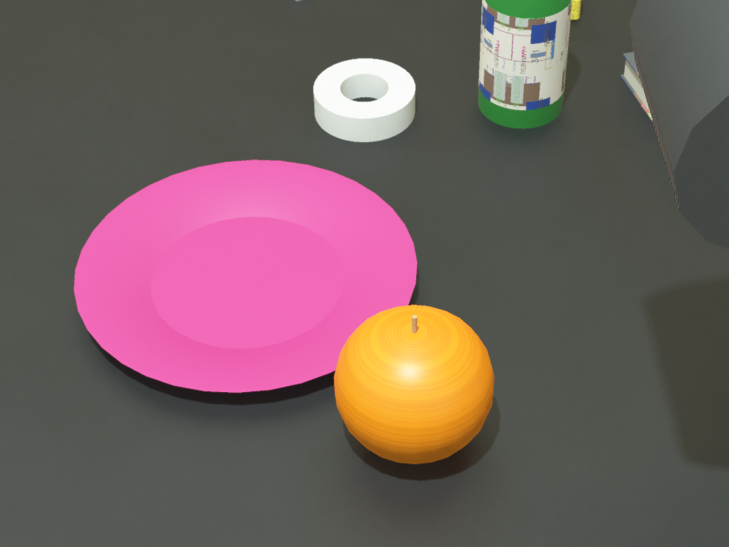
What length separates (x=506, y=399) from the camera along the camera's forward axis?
0.797m

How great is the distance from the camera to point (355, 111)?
3.138 feet

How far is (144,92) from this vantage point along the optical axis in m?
1.008

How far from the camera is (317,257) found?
87.6 cm

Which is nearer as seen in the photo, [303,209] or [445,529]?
[445,529]

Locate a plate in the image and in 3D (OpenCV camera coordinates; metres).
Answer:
[241, 274], at (-0.071, 0.001, 0.867)

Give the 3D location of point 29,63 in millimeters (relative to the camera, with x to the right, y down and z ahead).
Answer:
(-233, -146, 1036)

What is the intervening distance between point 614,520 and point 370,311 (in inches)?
7.25

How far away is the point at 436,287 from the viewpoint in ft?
2.827

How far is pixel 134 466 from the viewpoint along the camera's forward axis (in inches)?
30.21

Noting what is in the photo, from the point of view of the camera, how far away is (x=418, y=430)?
0.720 meters

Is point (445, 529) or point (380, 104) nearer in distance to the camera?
point (445, 529)

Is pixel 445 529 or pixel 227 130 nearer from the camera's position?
pixel 445 529

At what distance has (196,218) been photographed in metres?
0.901

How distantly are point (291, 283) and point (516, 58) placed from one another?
21.1 centimetres

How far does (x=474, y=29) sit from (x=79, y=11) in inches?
11.32

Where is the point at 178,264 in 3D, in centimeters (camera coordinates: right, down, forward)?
(-10.9, -0.6, 87.5)

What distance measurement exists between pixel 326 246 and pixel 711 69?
0.366 metres
